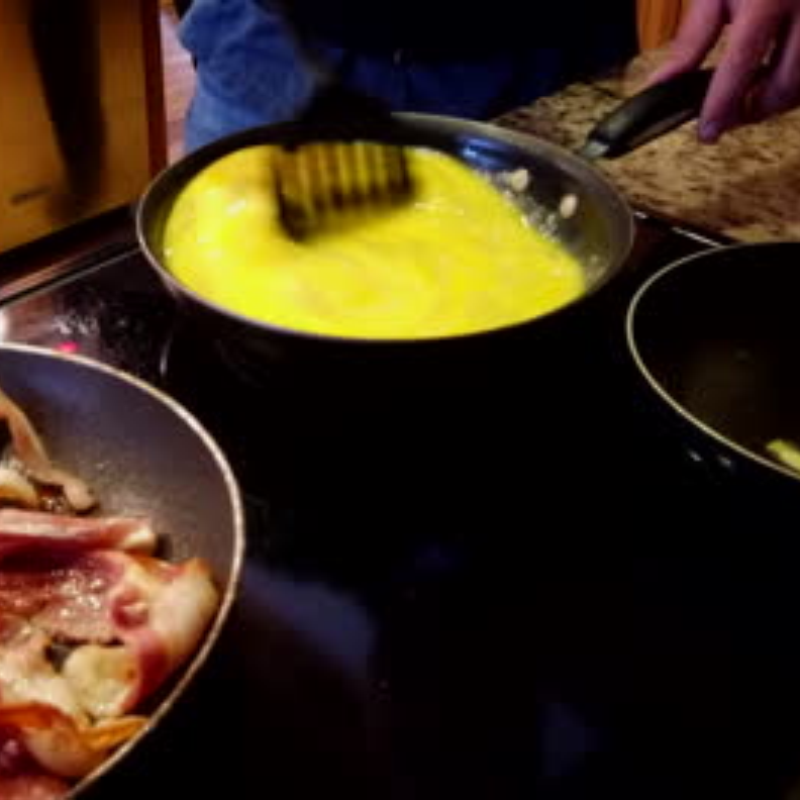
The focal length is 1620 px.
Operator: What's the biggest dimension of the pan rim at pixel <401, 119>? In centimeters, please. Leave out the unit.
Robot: 26.7
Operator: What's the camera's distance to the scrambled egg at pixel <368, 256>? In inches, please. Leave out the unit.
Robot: 34.1
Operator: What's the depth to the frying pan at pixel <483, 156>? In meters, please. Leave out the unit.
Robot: 0.906
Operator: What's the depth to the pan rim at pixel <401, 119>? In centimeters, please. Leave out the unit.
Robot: 91.7
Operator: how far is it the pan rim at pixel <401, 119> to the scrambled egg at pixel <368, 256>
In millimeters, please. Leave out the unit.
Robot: 99
